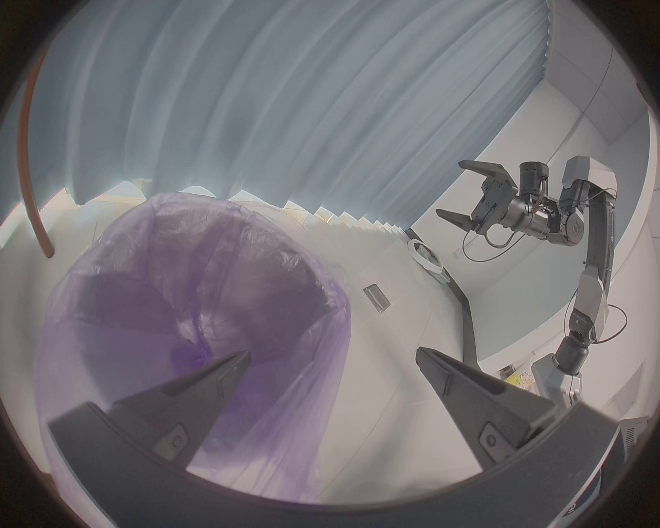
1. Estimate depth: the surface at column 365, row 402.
14.5 inches
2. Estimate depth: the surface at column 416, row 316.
31.8 inches
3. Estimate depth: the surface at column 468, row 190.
58.6 inches
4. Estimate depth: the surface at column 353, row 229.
41.4 inches
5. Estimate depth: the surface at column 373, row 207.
43.7 inches
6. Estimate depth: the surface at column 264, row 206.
26.1 inches
